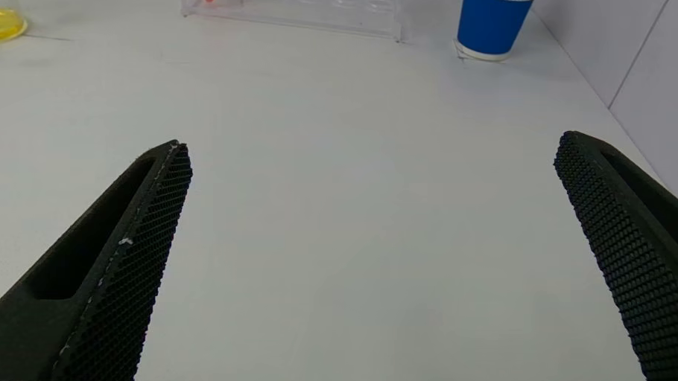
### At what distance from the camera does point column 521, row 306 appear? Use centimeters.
26.8cm

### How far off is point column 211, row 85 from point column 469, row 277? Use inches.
10.3in

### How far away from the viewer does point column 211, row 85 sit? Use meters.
0.407m

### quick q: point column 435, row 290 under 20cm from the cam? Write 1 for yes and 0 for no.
0

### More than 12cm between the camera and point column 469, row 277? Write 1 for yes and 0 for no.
1

